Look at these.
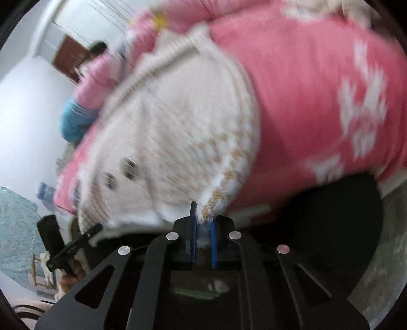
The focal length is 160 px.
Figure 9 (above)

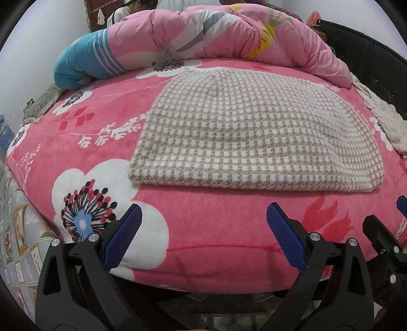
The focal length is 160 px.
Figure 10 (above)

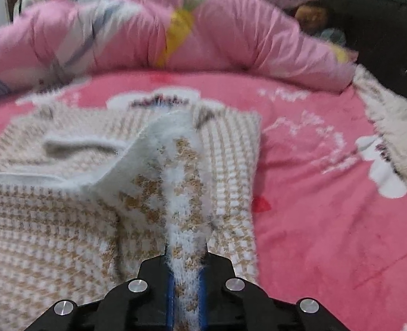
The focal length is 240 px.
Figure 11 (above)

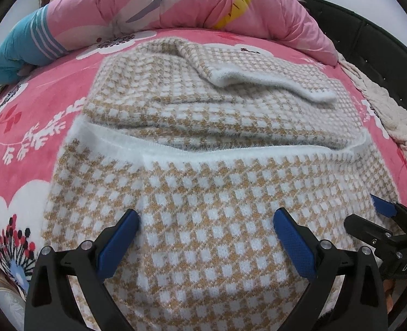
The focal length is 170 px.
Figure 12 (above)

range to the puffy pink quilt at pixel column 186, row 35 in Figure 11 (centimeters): 58.2
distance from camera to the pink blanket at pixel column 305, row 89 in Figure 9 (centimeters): 10.0
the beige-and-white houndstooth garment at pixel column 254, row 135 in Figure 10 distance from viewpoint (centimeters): 20.7
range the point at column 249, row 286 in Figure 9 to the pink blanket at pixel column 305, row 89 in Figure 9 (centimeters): 14.3
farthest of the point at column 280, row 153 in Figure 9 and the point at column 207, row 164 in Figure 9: point at column 207, row 164 in Figure 9
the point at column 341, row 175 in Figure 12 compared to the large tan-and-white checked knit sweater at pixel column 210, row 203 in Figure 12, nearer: large tan-and-white checked knit sweater at pixel column 210, row 203 in Figure 12
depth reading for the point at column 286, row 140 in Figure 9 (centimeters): 11.7
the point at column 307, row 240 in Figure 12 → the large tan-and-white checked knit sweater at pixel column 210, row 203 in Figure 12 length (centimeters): 6.6
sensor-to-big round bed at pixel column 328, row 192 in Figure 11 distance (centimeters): 29.5
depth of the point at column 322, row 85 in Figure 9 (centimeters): 8.9
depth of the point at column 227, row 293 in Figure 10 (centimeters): 15.1
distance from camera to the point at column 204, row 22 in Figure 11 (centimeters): 57.0
